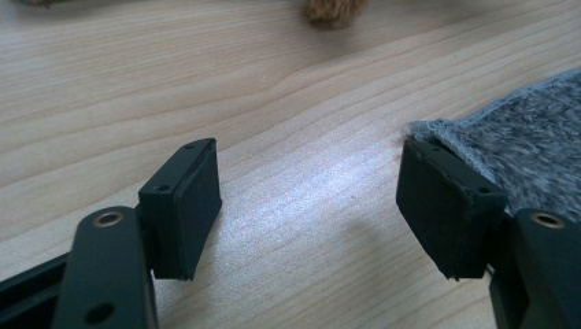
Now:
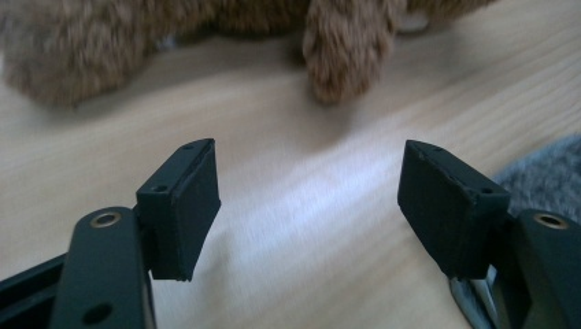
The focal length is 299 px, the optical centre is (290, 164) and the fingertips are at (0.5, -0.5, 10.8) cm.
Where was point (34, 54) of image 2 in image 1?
out of view
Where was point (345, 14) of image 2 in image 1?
out of view
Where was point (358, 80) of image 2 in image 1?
[350, 2]
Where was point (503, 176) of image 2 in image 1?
[504, 101]
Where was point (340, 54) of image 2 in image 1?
out of view
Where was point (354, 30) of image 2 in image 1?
out of view
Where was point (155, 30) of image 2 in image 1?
out of view
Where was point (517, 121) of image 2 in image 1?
[519, 60]
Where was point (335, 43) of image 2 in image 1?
out of view
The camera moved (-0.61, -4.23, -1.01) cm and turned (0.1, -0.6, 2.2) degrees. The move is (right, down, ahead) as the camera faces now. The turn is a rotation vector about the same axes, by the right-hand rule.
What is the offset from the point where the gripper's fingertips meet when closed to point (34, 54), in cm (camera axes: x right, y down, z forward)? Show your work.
In image 1: out of view, so can't triangulate
Estimated depth: about 12.9 cm
Right of the camera: about -11.2 cm
Down from the camera: about -4.8 cm
Offset = (right, down, depth) - fingertips = (-11.2, -4.8, 12.9) - (0.5, -0.5, 10.8) = (-11.7, -4.3, 2.1) cm
Between the fingers? no
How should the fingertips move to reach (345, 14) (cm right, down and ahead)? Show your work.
In image 1: out of view, so can't triangulate
Estimated depth: about 15.2 cm
Right of the camera = (x - centre x) * depth / focal length = (345 - 290) * 15.2 / 299 = 2.8 cm
Down from the camera = (y - centre y) * depth / focal length = (14 - 164) * 15.2 / 299 = -7.6 cm
Offset = (right, down, depth) - fingertips = (2.8, -7.6, 15.2) - (0.5, -0.5, 10.8) = (2.3, -7.1, 4.4) cm
Between the fingers? no
